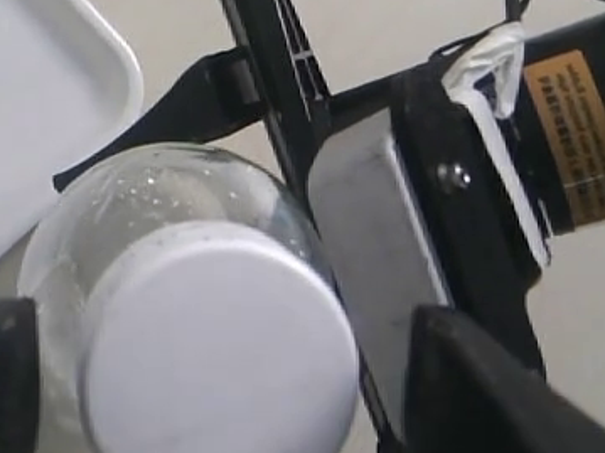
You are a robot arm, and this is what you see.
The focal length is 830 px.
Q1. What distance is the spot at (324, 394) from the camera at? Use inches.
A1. The camera sees the spot at (324, 394) at a depth of 4.9 inches.

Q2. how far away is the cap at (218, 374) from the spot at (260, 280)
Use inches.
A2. Straight-line distance, the spot at (260, 280) to the cap at (218, 374): 0.6 inches.

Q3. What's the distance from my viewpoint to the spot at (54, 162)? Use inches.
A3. The spot at (54, 162) lies at roughly 13.1 inches from the camera.

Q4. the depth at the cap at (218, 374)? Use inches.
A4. Seen from the camera, the cap at (218, 374) lies at a depth of 4.7 inches.

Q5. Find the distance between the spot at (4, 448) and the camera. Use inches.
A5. The camera's distance to the spot at (4, 448) comes out to 4.0 inches.

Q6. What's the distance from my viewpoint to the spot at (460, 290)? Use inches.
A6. The spot at (460, 290) lies at roughly 7.0 inches from the camera.

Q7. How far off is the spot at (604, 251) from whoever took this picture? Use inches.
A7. The distance from the camera to the spot at (604, 251) is 16.1 inches.

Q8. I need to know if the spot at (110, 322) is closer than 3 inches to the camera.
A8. nope

